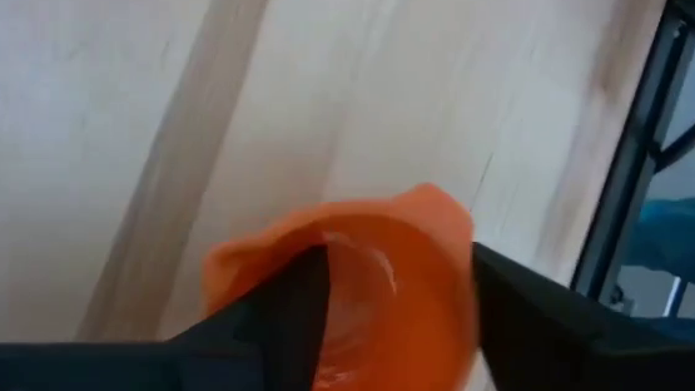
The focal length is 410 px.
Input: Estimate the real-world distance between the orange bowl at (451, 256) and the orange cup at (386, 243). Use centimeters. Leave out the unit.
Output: 1.6
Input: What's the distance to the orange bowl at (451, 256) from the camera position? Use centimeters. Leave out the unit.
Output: 9.1
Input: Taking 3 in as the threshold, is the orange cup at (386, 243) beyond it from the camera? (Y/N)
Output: Y
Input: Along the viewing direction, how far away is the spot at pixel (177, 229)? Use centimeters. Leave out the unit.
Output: 9.6
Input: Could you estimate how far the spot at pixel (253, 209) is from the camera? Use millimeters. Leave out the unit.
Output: 101
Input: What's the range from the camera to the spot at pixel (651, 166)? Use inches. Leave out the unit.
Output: 5.6
